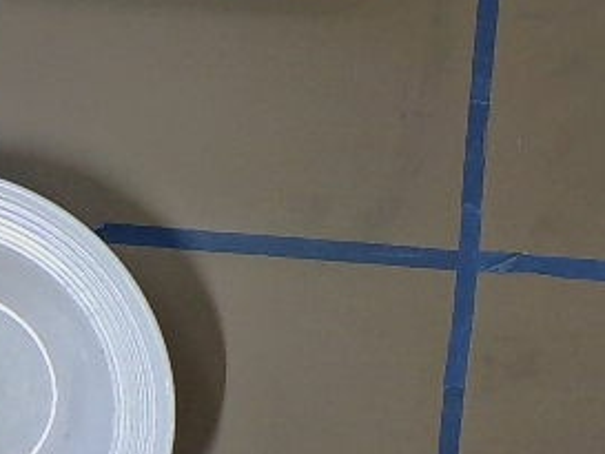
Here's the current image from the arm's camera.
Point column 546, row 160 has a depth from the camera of 49 cm.
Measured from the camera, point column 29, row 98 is 51 cm away.
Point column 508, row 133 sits 49 cm from the camera.
